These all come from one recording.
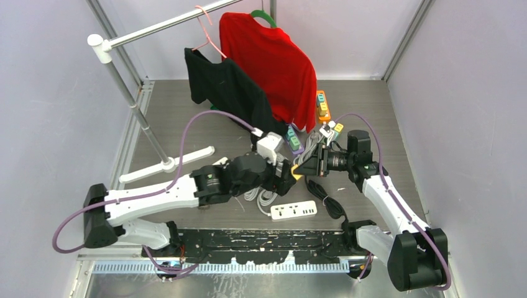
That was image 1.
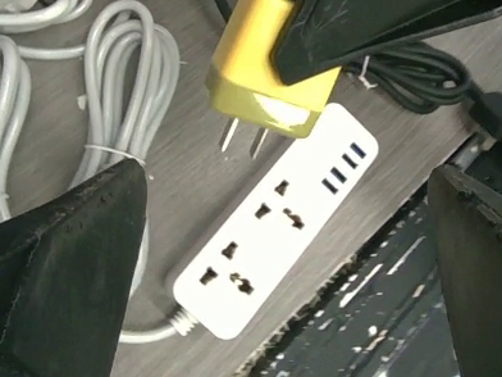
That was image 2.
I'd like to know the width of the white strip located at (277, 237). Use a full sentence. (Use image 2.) Width-wise, the white strip located at (277, 237) comes in at 1.9 in.
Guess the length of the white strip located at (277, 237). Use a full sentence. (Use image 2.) The true length of the white strip located at (277, 237), not its pixel size, is 6.2 in.
